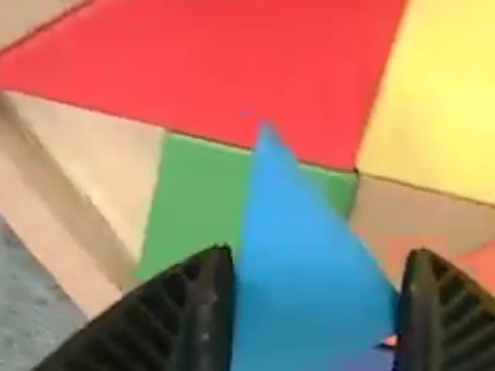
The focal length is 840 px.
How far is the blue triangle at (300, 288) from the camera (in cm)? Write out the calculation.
True size ~ 2.3 cm
Opposite edges: (237, 277), (395, 305)
Size in the image = sqrt((395 - 237)**2 + (305 - 277)**2) = 160 px
Distance = focal length * true size / size in the image = 840 * 2.3 / 160 = 12.1 cm
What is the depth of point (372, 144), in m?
0.151
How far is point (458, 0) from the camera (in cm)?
13.9
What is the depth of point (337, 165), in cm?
15.2
